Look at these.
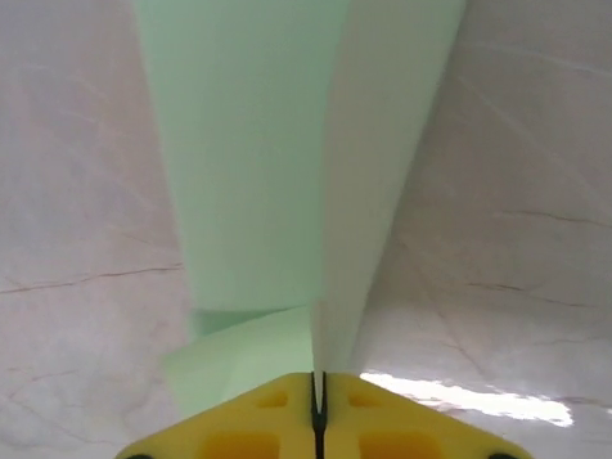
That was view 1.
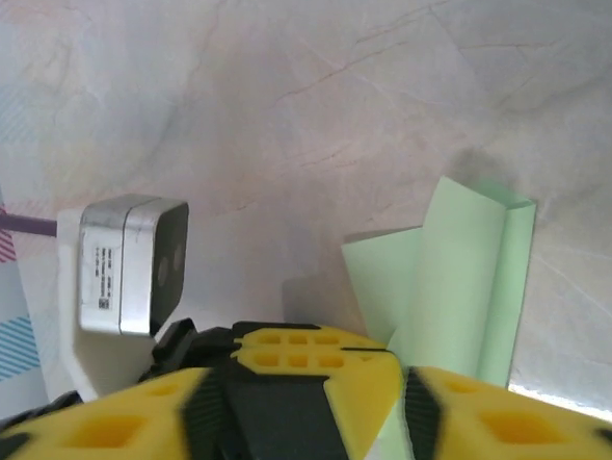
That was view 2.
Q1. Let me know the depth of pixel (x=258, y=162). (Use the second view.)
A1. Around 20.2 cm

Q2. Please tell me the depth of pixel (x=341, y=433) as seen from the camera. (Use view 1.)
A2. Around 6.9 cm

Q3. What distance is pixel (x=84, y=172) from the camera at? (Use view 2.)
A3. Around 34.9 cm

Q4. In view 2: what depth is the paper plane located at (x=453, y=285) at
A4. Around 14.6 cm

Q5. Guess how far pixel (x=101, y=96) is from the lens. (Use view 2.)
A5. Around 30.1 cm

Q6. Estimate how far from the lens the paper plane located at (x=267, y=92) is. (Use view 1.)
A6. Around 11.4 cm

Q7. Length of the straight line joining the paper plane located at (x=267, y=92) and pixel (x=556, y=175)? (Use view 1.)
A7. Around 6.4 cm

